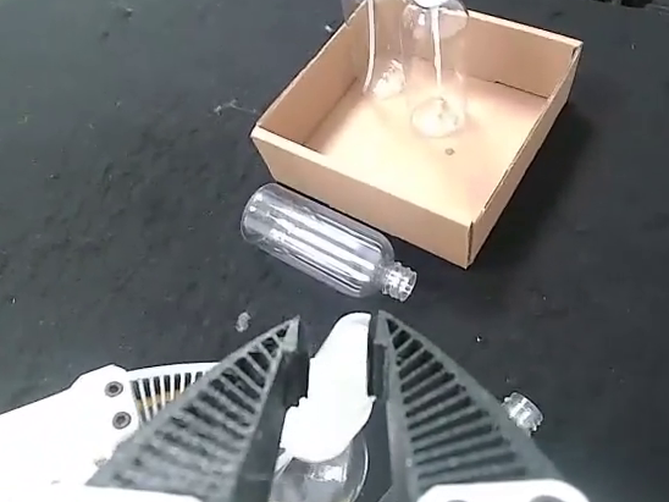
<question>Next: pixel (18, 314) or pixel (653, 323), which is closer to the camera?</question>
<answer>pixel (653, 323)</answer>
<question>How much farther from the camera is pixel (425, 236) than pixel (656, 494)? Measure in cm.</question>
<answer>6.1 centimetres</answer>
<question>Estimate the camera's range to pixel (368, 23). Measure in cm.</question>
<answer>35.7 centimetres</answer>
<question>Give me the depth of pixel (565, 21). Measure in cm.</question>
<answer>37.9 centimetres</answer>
